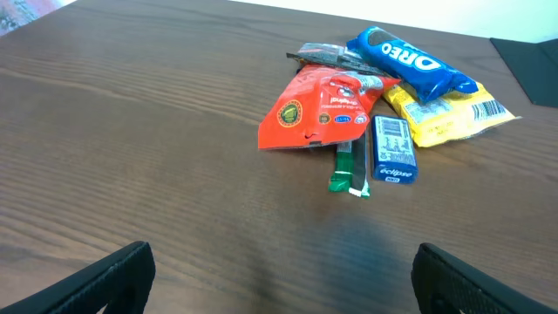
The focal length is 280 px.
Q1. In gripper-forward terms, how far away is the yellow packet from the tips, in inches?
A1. In the pointing direction, the distance still to close between the jaws and the yellow packet is 8.5 inches.

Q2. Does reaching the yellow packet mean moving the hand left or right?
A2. The yellow packet lies to the gripper's right.

